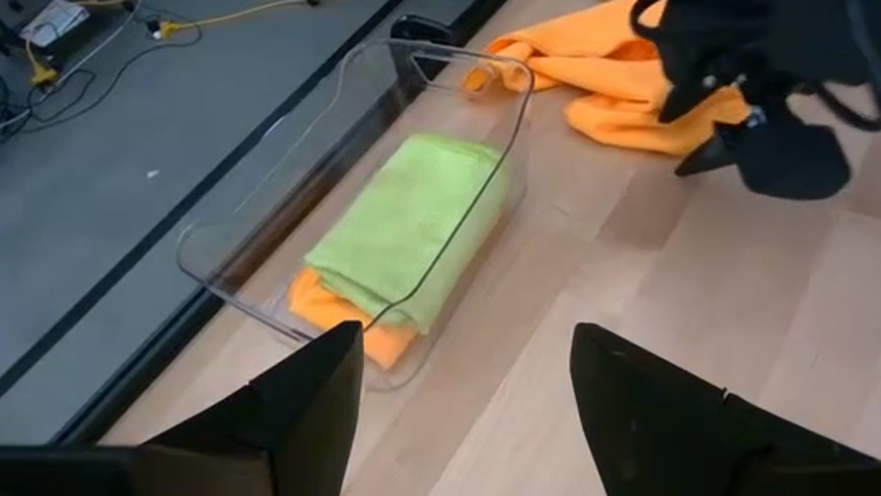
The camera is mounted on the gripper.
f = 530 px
Q1. open gripper how much for the green towel (centimetres)? A rough figure will do. Tell me briefly.
A1. 10cm or so.

Q2. Guess how far the orange cloth at (322, 309) is from the lens. Report lengths in centimetres. A rough figure will do. Tell me briefly.
A2. Roughly 39cm.

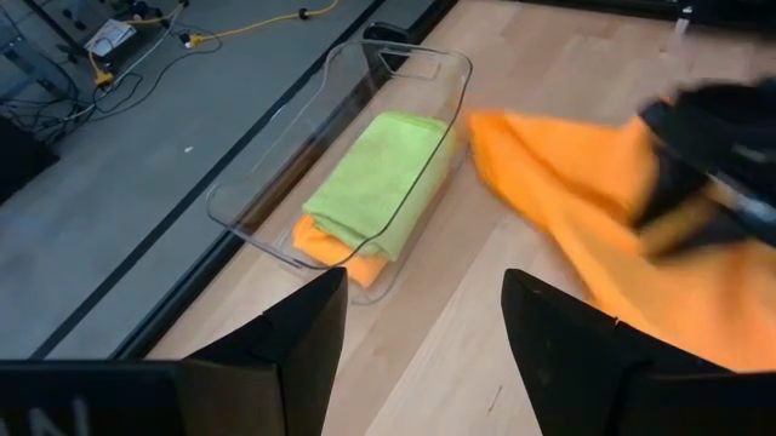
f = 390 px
Q3. Guess how far the green towel is from the lens. Report lengths in centimetres. A rough figure will do. Tell me briefly.
A3. Roughly 38cm.

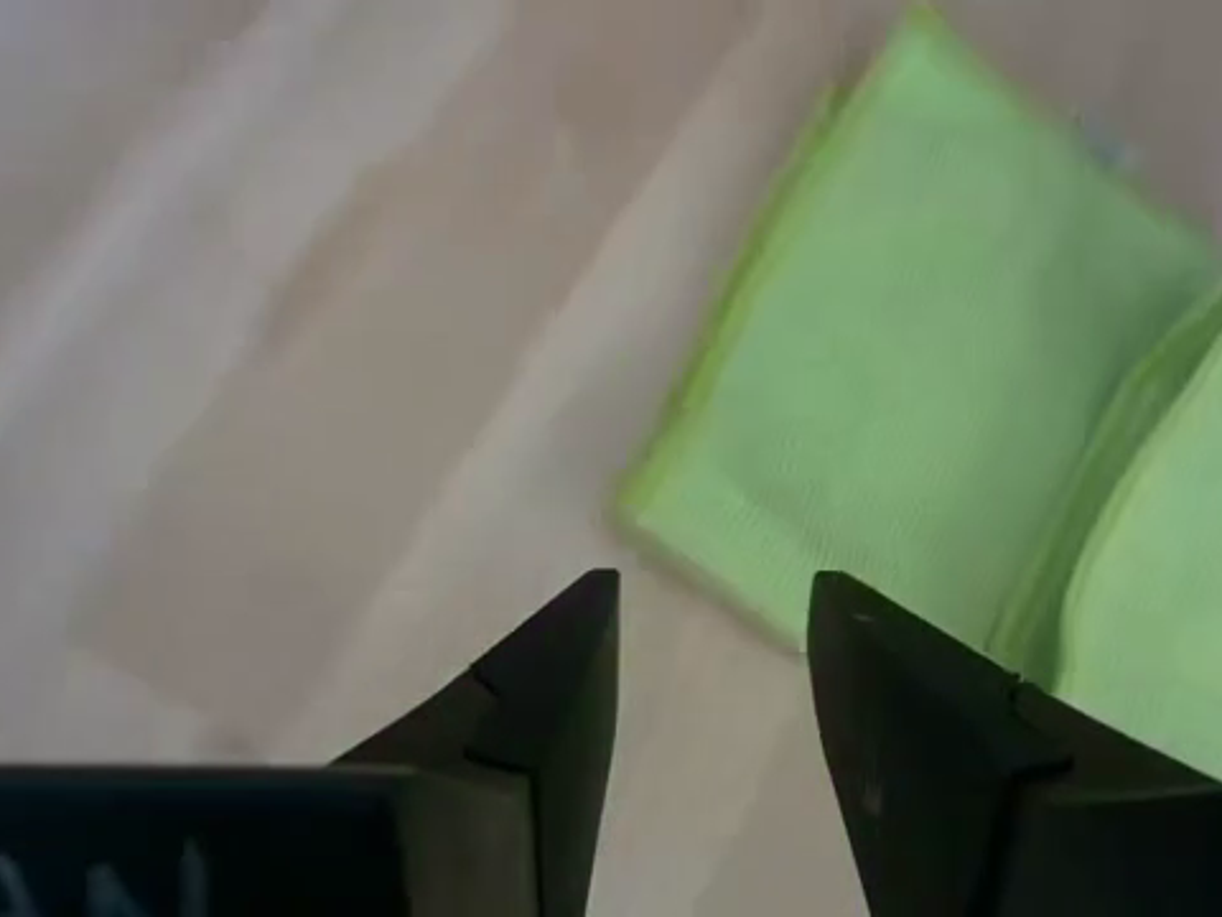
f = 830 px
Q4. Guess how far the green towel at (968, 278) is from the lens. Report lengths in centimetres. A rough figure will do. Tell me briefly.
A4. Roughly 21cm.

